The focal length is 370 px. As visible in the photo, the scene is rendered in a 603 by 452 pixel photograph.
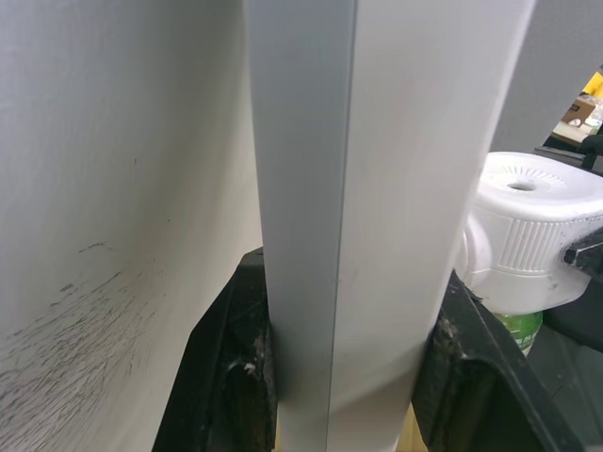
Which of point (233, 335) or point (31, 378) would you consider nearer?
point (233, 335)

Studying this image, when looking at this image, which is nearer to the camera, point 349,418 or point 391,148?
point 391,148

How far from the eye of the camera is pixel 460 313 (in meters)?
0.06

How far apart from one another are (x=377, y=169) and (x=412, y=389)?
0.05 metres

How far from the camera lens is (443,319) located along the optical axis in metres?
0.06

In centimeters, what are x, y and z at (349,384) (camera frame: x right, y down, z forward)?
(0.9, 2.9, 6.7)

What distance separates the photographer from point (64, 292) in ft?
0.27

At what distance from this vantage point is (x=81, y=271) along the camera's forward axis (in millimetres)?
86

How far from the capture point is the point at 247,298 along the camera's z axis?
0.07m

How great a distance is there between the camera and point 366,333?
0.06 meters

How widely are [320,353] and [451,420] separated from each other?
0.99 inches

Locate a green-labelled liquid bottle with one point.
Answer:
(517, 330)

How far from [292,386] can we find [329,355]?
0.046ft

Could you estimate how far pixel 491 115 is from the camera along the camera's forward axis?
0.05 meters

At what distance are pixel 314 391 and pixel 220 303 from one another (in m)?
0.02

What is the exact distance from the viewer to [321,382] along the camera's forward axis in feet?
0.22

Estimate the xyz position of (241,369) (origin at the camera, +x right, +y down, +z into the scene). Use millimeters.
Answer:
(-9, 23, 58)
